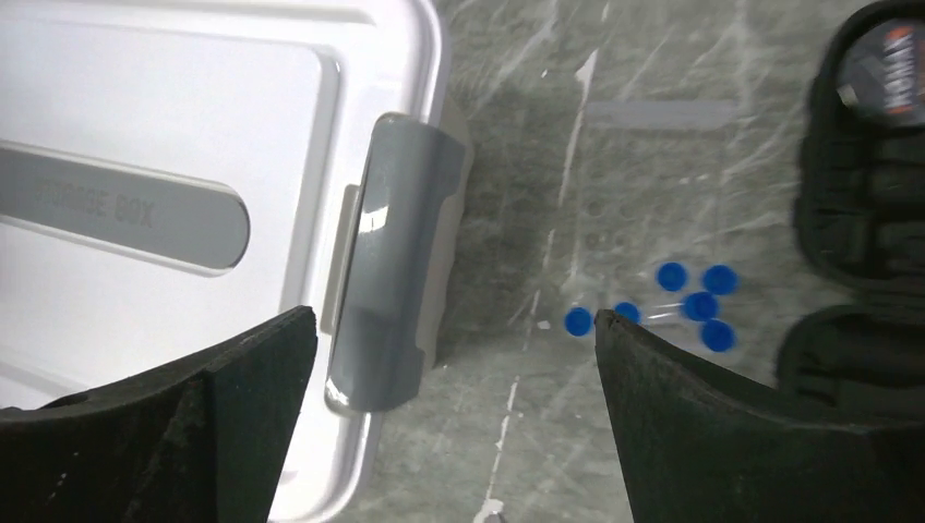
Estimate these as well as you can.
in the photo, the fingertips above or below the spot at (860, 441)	above
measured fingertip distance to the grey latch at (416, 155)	0.057 m
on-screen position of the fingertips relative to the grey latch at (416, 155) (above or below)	below
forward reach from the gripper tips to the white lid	0.086 m
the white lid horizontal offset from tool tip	left 0.093 m
